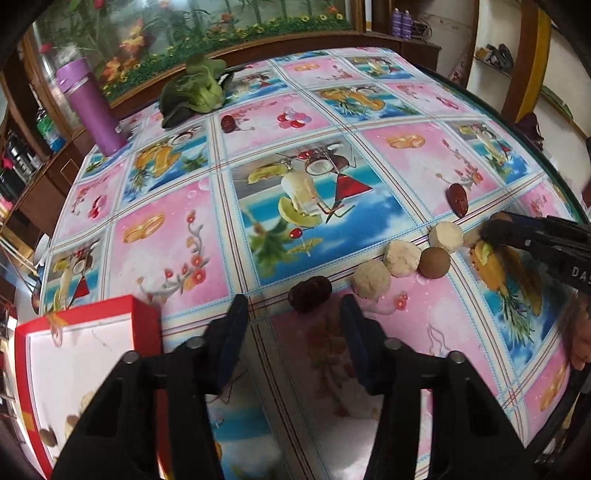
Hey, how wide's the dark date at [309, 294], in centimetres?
1.8 centimetres
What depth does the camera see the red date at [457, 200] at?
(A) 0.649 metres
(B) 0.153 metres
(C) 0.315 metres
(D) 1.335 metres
B
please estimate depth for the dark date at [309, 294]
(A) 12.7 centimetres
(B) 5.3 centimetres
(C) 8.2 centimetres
A
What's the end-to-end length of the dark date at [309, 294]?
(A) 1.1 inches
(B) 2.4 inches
A
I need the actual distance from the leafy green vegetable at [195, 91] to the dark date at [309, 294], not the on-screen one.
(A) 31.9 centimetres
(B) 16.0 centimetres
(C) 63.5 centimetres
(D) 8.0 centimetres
A
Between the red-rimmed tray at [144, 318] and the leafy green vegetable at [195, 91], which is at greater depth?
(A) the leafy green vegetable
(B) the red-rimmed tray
A
